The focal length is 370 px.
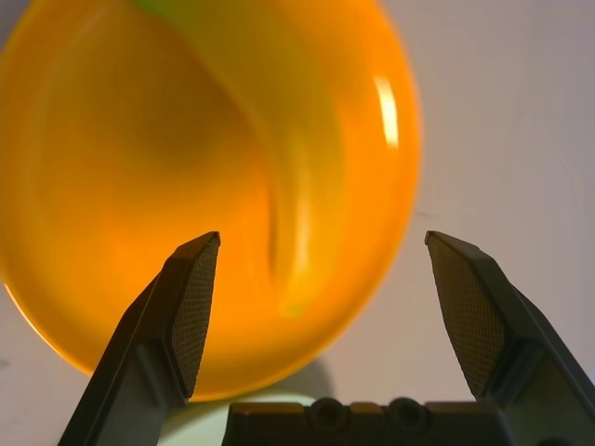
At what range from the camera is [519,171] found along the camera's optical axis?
0.294 m

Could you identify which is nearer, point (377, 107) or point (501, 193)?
point (377, 107)

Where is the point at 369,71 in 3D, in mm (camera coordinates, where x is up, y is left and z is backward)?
(74, -38, -179)

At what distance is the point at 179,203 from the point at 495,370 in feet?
0.407

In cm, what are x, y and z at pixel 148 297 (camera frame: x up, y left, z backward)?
(-1.9, 3.6, -9.0)

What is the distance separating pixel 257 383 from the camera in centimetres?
17.8

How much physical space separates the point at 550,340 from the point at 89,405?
3.59 inches

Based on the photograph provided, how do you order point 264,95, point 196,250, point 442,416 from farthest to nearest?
1. point 264,95
2. point 196,250
3. point 442,416

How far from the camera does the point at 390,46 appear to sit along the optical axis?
0.178 m

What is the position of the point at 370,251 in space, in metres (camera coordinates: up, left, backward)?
(-0.016, -0.044, -0.208)

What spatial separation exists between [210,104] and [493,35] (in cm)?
19.8

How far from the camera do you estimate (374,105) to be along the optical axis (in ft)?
0.616

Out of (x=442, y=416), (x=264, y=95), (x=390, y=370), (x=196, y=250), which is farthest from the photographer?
(x=390, y=370)

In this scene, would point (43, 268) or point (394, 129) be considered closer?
point (43, 268)

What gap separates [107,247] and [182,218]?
31 mm

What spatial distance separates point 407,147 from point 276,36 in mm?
95

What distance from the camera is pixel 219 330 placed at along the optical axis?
0.578 ft

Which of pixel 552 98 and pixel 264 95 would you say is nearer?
pixel 264 95

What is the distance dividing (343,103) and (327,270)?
88 millimetres

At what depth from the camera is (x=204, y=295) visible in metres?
0.109

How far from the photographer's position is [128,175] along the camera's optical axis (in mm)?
140

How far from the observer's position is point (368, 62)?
176mm

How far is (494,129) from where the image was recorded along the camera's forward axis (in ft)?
0.854
